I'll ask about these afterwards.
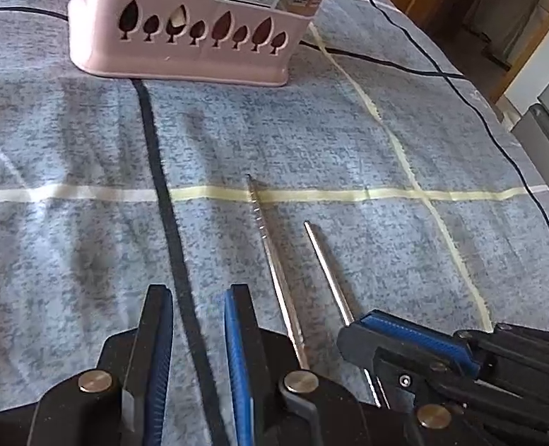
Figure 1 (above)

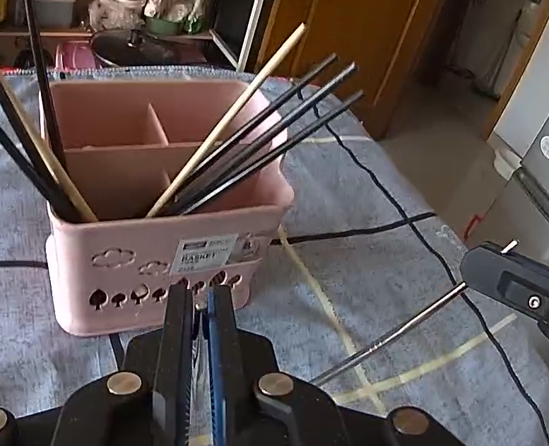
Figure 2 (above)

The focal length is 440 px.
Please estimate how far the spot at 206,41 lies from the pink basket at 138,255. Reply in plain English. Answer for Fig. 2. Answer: Looks like 58.9 inches.
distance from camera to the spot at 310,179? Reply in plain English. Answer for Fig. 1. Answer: The spot at 310,179 sits about 9.5 inches away.
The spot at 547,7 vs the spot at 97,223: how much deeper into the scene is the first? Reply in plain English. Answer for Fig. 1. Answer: Looks like 110.0 inches.
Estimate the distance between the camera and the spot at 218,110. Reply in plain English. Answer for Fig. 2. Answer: Somewhere near 11.8 inches.
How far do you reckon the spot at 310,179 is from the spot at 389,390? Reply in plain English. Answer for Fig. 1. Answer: Somewhere around 4.9 inches.
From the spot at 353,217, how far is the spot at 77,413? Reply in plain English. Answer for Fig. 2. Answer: They're about 16.1 inches apart.
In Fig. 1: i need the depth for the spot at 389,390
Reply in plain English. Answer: Close to 6.4 inches.
